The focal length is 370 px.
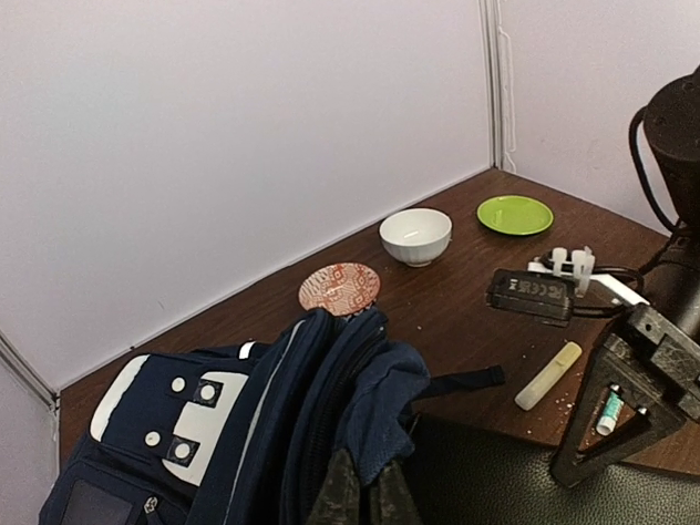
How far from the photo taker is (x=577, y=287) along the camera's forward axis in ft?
0.590

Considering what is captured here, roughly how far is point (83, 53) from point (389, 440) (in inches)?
24.17

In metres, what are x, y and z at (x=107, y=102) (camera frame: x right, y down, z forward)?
(-0.363, -0.241, 0.445)

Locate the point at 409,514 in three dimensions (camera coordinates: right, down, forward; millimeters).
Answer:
(12, 50, 62)

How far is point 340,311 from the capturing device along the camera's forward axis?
21.90 inches

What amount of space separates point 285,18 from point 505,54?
55.8 cm

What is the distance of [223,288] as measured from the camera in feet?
2.223

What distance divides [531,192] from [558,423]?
576 millimetres

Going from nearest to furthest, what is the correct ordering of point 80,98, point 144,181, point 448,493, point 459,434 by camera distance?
point 448,493 → point 459,434 → point 80,98 → point 144,181

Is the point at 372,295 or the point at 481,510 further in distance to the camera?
the point at 372,295

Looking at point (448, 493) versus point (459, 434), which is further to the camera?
point (459, 434)

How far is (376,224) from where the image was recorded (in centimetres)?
78.3

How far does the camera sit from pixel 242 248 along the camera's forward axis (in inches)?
26.30

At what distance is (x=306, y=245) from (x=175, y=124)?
0.345m

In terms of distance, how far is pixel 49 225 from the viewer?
1.501 feet

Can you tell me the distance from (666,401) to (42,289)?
76.3 centimetres

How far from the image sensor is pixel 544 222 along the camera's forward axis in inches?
25.49

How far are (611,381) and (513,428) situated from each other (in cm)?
24.0

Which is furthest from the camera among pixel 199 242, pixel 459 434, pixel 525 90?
pixel 525 90

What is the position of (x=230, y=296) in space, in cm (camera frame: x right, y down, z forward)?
(-22.1, 6.2, 66.8)

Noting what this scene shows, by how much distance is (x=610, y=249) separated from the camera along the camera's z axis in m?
0.557

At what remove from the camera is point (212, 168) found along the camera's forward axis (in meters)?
0.581

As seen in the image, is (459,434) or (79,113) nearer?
(459,434)
